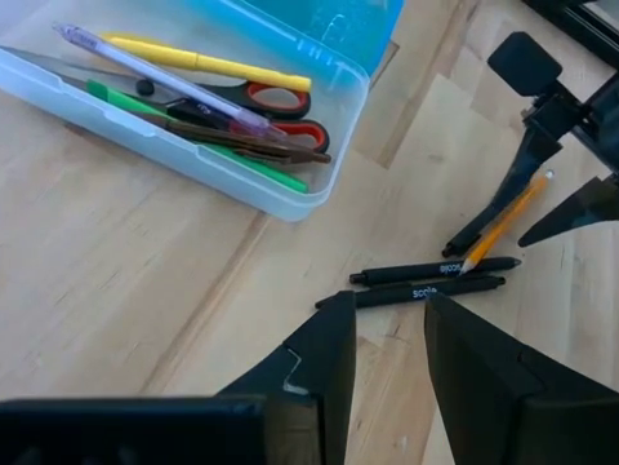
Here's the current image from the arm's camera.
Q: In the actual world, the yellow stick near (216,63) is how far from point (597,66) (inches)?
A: 21.4 in
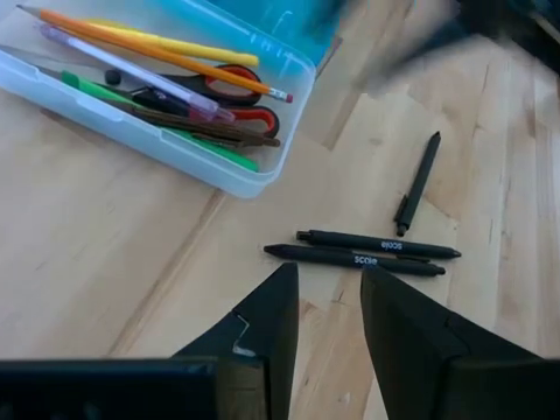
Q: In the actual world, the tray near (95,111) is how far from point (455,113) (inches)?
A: 14.4 in
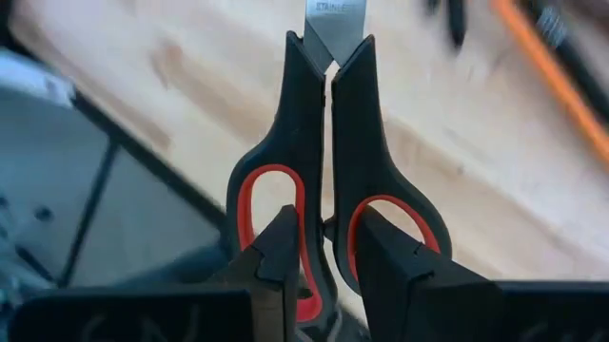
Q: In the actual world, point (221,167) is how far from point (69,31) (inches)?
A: 8.6 in
